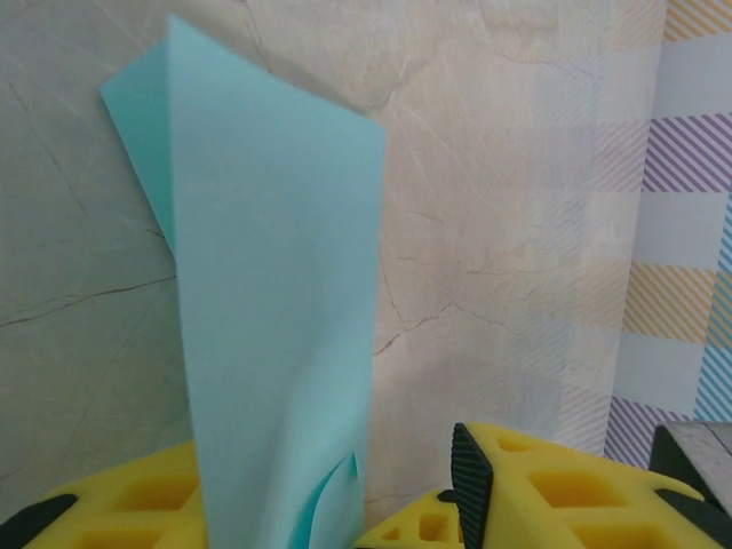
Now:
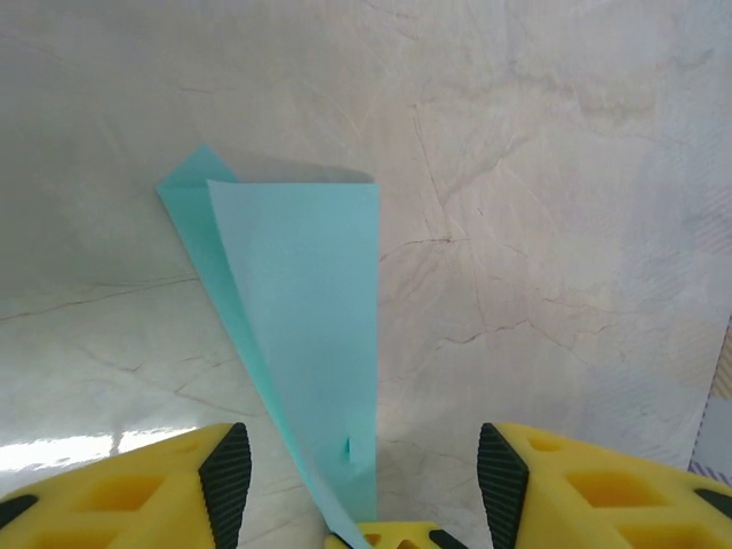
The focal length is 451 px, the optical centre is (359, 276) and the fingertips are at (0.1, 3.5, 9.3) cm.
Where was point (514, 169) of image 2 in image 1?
[412, 106]
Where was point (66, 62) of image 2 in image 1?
out of view
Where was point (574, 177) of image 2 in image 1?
[486, 115]
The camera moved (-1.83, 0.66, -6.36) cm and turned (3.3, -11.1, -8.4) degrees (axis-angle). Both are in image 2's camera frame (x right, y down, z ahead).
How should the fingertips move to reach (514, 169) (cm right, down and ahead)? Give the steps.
Same point in image 1: (412, 106)
Lens distortion: small
Corrected for the turn = (412, 106) rotated by (-3.3, 11.1, 8.4) degrees = (525, 144)
Shift in y = 144 - 169 = -25 px
Pixels from centre = 144 - 276 = -132 px
Depth = (focal length * move down - pixels from centre * move ahead) / shift = (451 * 0.66 - (-132) * (-6.36)) / (-25) = (297.66 - 839.52) / (-25) = -541.86 / (-25) = 21.7 cm
Right of the camera = (x - centre x) * depth / focal length = (514 - 359) * 21.7 / 451 = 7.5 cm
Down from the camera = (y - centre y) * depth / focal length = (169 - 276) * 21.7 / 451 = -5.1 cm
Offset = (right, down, depth) - fingertips = (7.5, -5.1, 21.7) - (0.1, 3.5, 9.3) = (7.4, -8.6, 12.4) cm
Between the fingers? no
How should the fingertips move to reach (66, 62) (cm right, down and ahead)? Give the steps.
Same point in image 1: out of view, so can't triangulate
Depth by eye ≈ 10.5 cm
Right of the camera = (x - centre x) * depth / focal length = (66 - 359) * 10.5 / 451 = -6.8 cm
Down from the camera = (y - centre y) * depth / focal length = (62 - 276) * 10.5 / 451 = -5.0 cm
Offset = (right, down, depth) - fingertips = (-6.8, -5.0, 10.5) - (0.1, 3.5, 9.3) = (-6.9, -8.5, 1.2) cm
Between the fingers? no
